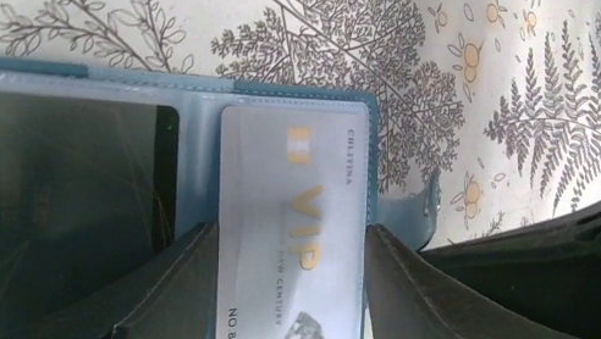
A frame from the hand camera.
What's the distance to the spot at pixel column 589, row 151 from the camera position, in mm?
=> around 302 mm
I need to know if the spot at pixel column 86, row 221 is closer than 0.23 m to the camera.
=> yes
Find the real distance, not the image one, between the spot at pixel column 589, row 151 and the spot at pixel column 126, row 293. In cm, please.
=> around 29.0 cm
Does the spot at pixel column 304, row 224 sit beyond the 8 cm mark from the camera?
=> yes
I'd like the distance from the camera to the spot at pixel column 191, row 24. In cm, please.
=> around 14.4 cm
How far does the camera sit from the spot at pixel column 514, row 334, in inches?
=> around 2.9 in
